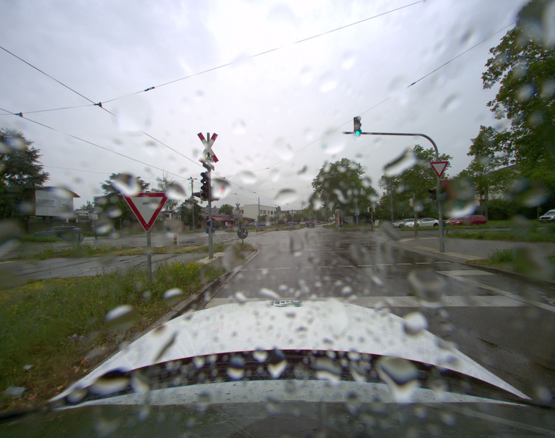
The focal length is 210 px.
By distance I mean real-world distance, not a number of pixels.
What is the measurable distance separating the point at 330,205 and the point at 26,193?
201ft

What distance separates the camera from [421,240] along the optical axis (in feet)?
45.4

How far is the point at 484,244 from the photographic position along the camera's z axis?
405 inches

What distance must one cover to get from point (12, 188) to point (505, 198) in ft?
344

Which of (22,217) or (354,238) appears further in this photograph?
(22,217)

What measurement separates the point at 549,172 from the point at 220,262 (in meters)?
59.4

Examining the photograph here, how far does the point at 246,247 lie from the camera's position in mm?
11242

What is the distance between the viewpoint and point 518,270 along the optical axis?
5488 millimetres

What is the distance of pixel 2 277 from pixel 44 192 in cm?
5166

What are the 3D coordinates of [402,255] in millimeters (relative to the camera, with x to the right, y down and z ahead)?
(5096, 1483, 8589)

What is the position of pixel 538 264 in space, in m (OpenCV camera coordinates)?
(6.90, 1.19, 5.51)

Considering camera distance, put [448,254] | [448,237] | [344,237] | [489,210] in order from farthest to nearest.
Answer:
[489,210] > [344,237] > [448,237] > [448,254]

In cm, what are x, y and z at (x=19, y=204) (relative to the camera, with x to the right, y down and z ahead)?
(-4371, -241, 3726)

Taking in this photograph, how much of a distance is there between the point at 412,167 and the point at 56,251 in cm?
4412

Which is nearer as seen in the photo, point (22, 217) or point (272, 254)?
point (272, 254)

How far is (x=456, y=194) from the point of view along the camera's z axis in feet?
139

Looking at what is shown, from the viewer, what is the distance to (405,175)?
1537 inches

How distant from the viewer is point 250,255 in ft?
31.2

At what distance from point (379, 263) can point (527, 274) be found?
344cm

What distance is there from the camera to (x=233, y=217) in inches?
2728

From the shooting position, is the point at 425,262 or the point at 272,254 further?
the point at 272,254

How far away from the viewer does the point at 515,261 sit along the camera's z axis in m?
5.58

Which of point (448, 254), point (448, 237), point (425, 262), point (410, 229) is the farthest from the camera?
point (410, 229)
